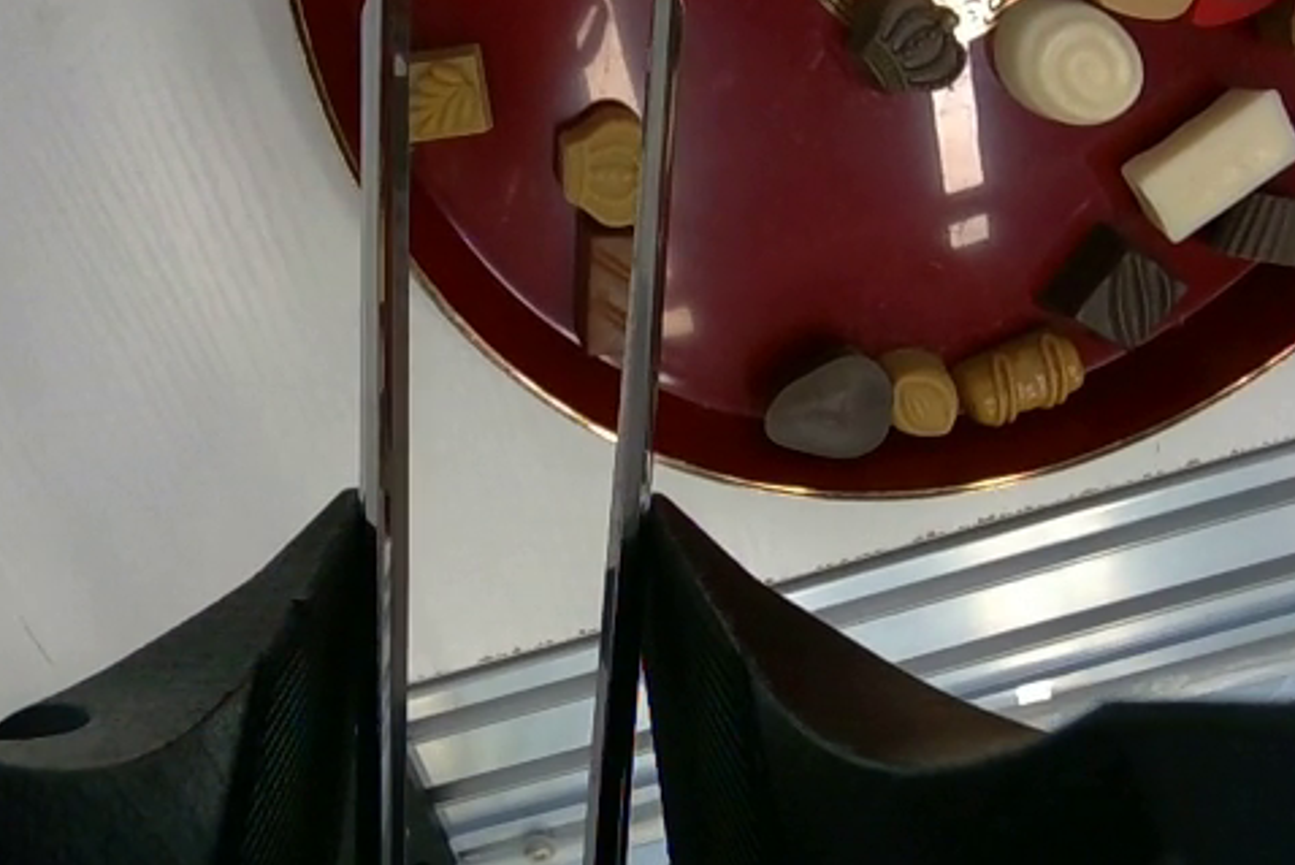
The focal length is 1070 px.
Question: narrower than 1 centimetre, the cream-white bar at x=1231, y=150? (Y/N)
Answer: N

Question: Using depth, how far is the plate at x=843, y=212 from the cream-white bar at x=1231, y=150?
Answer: 9.3 centimetres

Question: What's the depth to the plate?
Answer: 27.8 centimetres

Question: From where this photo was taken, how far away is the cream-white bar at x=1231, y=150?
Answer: 25.8 centimetres

